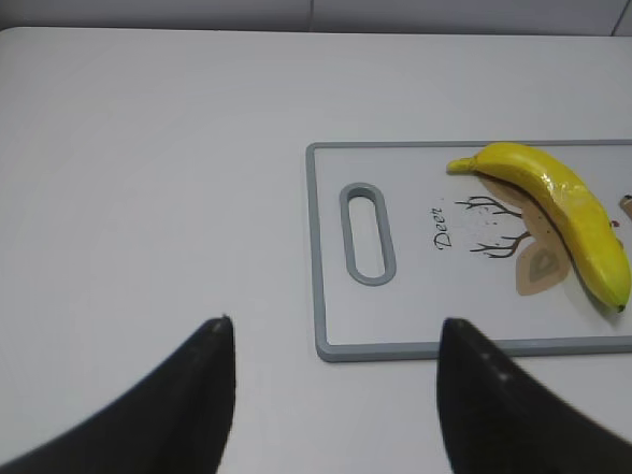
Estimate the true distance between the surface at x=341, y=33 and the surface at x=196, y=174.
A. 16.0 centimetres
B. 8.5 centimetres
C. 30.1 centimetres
C

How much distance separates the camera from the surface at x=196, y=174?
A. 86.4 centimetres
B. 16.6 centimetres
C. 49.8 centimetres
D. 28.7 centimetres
C

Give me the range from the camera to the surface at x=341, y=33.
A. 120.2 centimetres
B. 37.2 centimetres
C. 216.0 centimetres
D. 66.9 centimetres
D

